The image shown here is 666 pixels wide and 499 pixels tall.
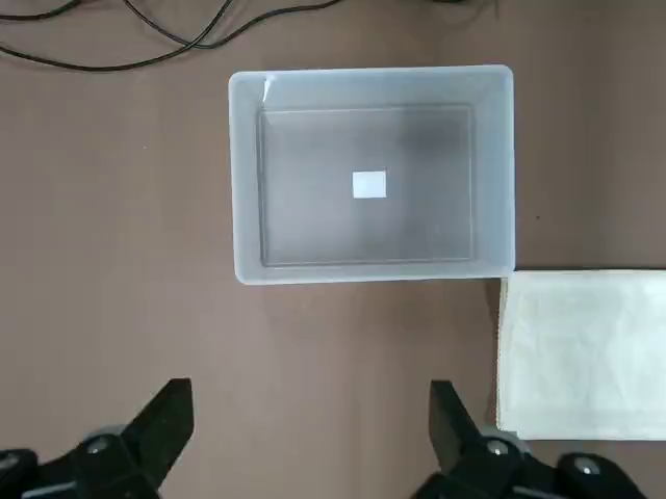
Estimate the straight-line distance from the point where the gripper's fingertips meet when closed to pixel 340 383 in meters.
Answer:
0.436

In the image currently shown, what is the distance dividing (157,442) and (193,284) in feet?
1.562

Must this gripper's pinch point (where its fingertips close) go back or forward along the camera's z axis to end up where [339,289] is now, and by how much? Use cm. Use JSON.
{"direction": "forward", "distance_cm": 41.0}

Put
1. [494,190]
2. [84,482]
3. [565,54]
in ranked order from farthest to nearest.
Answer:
[565,54] > [494,190] > [84,482]

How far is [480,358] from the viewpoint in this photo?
570 millimetres

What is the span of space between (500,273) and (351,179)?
0.232m

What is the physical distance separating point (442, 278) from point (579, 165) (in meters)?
0.279

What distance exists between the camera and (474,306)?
567mm

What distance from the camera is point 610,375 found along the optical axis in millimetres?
563

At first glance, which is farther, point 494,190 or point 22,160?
point 22,160

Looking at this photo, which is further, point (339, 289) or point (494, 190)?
point (339, 289)

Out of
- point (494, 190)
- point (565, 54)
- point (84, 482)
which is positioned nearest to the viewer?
point (84, 482)

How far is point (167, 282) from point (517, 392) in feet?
1.698

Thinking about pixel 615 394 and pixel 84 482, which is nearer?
pixel 84 482

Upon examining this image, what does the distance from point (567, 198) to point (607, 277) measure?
123mm

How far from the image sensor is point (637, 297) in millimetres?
558

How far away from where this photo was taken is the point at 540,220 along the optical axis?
56.1cm

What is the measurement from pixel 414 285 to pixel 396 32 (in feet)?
1.144

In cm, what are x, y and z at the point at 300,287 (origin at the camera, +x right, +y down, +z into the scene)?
(-4.8, 4.5, 56.5)

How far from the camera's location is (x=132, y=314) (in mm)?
568

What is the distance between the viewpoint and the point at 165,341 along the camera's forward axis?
569 millimetres

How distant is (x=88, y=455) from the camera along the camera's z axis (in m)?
0.093

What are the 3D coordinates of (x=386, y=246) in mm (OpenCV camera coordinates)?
(72, -12, 566)

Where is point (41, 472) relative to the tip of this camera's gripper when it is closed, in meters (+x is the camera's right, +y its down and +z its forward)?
(-0.062, 0.001, -0.060)

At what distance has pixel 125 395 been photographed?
22.56 inches

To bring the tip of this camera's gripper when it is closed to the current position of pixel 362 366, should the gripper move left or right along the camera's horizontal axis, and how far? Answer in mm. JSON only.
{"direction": "right", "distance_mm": 48}

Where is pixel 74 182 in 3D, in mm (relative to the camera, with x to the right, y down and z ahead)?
(-364, -102, 559)
